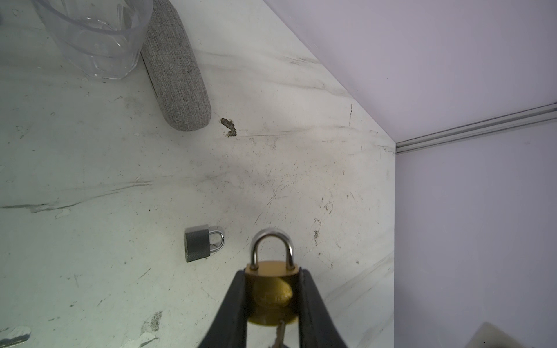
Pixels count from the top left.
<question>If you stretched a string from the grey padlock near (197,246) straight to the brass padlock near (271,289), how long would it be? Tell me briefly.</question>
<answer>About 0.198m apart.</answer>
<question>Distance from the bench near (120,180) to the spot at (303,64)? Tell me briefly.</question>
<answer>Just about 0.404m.</answer>
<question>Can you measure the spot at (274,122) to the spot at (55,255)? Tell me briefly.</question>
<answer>Looks like 0.315m.</answer>
